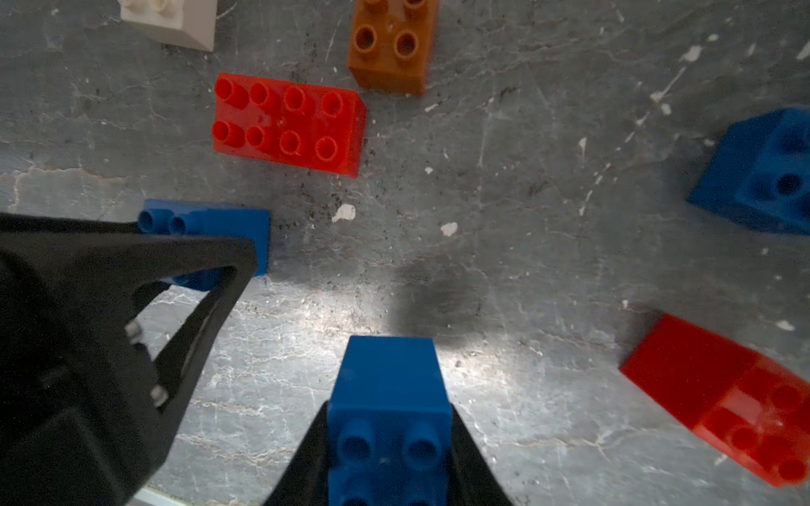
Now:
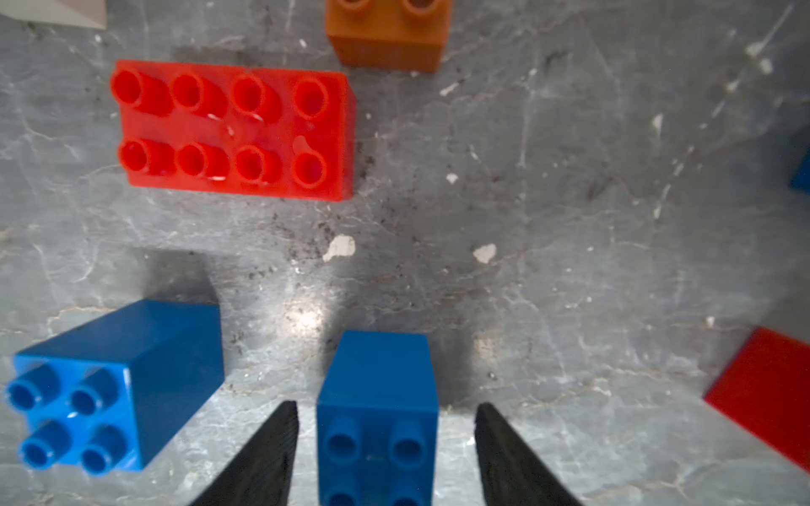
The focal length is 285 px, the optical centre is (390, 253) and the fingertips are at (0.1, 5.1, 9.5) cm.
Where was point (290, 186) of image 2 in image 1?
[313, 159]
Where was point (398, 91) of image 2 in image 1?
[395, 106]
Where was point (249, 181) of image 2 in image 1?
[288, 153]
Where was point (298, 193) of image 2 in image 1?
[318, 165]
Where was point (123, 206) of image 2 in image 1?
[202, 168]
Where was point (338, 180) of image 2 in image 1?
[345, 158]
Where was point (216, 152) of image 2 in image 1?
[270, 133]
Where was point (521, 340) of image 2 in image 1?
[472, 300]
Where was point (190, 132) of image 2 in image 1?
[256, 119]
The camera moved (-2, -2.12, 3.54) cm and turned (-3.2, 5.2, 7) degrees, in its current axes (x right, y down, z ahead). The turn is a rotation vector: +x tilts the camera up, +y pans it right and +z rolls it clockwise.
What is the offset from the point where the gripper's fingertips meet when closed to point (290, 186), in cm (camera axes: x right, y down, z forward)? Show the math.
In image 1: (313, 159)
Lens distortion: small, but non-square pixels can throw off triangulation
Depth by eye: about 8.3 cm
Right of the camera: about -2.9 cm
Down from the camera: about -1.8 cm
Offset = (right, down, depth) - fingertips = (-2.9, -1.8, 8.3) - (0.1, 5.1, 9.5) = (-3.0, -6.9, -1.2) cm
Between the fingers? no
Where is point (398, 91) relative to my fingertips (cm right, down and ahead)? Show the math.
In image 1: (395, 106)
Lens distortion: small
Without the rotation = (395, 106) rotated by (3.2, -5.2, -7) degrees = (349, 86)
Shift in x = 349 - 398 = -49 px
Pixels from centre = 349 - 390 = -41 px
Depth = (focal length * move right - pixels from centre * move ahead) / shift = (285 * (-2) - (-41) * 3.54) / (-49) = (-570 - (-145.14)) / (-49) = -424.86 / (-49) = 8.7 cm
Right of the camera: about 0.2 cm
Down from the camera: about -4.6 cm
Offset = (right, down, depth) - fingertips = (0.2, -4.6, 8.7) - (0.1, 5.1, 9.5) = (0.1, -9.7, -0.8) cm
Between the fingers? no
